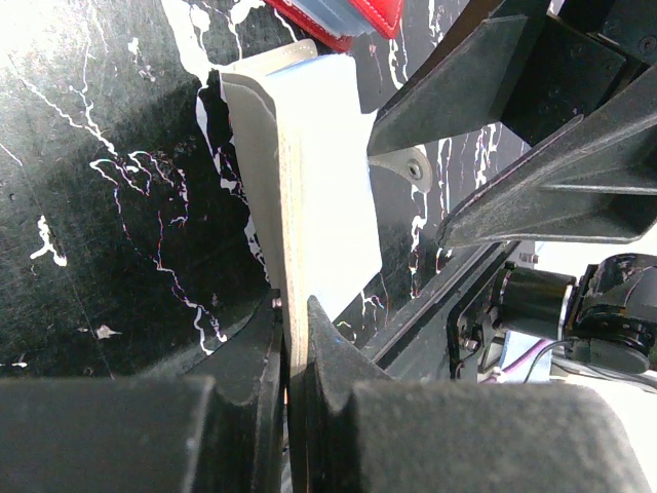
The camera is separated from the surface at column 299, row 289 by 0.11 meters.
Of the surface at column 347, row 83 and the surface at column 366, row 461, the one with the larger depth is the surface at column 347, row 83.
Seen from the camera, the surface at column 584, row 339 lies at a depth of 0.36 meters.
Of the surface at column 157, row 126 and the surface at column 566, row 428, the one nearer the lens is the surface at column 566, row 428.
